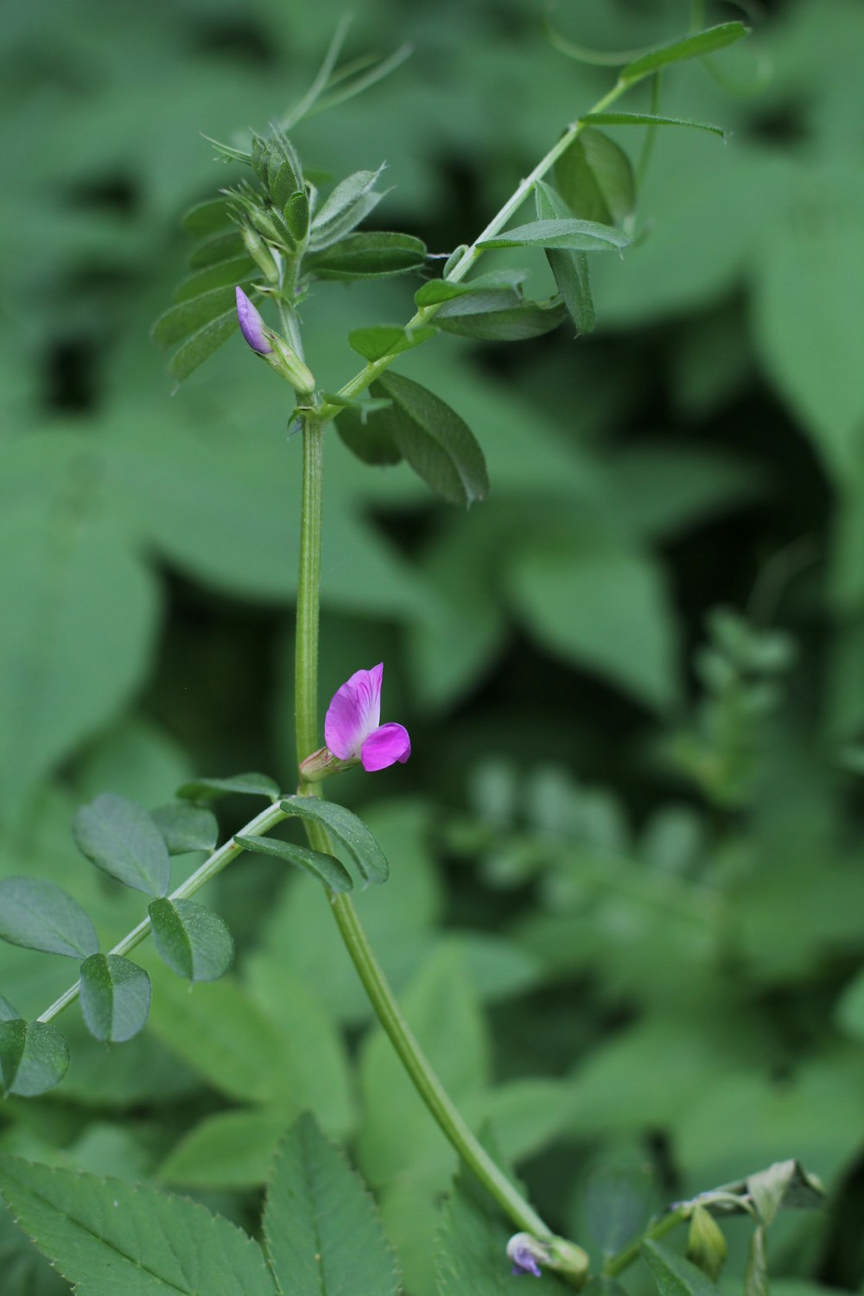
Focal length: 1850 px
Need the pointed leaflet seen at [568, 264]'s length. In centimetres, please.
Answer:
2.3 cm
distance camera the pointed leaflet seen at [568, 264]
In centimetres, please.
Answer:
26.2 cm
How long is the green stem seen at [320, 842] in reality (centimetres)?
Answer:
12.3 cm
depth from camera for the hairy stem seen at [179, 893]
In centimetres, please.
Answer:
26.4 cm
